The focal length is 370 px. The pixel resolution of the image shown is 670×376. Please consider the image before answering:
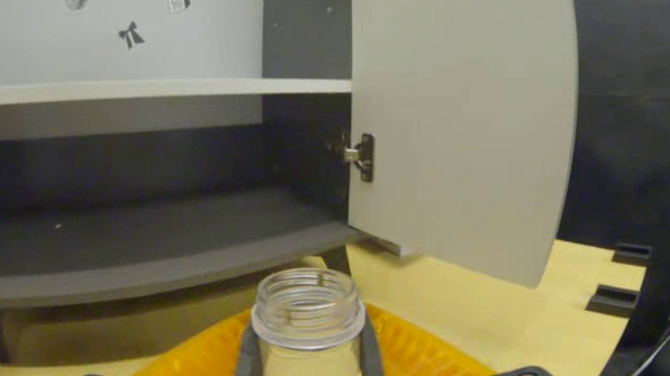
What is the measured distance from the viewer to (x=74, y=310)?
39.9 centimetres

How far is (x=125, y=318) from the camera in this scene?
0.414m

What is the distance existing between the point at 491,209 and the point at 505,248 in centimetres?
4.7

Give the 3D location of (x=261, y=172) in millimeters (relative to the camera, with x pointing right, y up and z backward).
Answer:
(-143, 33, -688)

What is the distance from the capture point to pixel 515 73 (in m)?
0.271

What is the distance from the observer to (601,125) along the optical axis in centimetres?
73.3

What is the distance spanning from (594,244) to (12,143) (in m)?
1.312

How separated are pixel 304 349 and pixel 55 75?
1.875 feet

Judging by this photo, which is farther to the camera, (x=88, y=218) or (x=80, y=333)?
(x=88, y=218)

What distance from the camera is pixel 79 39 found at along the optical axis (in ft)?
1.353

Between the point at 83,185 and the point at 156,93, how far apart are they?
0.340 m

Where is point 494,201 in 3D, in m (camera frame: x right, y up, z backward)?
(0.152, -0.019, -0.322)

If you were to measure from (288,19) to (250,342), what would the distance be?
56.8 cm

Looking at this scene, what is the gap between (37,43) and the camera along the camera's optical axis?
368 millimetres

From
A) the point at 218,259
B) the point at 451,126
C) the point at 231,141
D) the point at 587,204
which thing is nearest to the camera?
the point at 451,126

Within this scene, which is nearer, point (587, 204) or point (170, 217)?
point (170, 217)

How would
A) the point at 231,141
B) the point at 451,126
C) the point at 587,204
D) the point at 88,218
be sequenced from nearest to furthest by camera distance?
1. the point at 451,126
2. the point at 88,218
3. the point at 231,141
4. the point at 587,204

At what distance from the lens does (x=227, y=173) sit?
0.649 m

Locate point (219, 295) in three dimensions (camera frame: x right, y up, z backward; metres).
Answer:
(-0.170, -0.193, -0.509)

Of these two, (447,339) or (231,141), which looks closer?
(447,339)

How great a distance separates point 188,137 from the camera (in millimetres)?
579

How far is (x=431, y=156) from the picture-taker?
366mm

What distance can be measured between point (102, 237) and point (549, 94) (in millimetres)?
527
